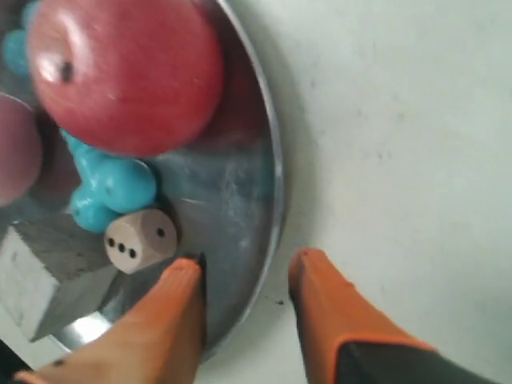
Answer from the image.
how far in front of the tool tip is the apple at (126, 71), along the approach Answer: 0.047 meters
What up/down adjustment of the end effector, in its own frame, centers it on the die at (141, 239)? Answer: down 0.029 meters
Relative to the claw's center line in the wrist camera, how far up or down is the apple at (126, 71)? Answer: up 0.057 meters
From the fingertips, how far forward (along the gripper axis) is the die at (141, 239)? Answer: 0.077 meters
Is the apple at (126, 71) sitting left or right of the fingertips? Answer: left
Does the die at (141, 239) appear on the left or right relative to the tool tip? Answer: left
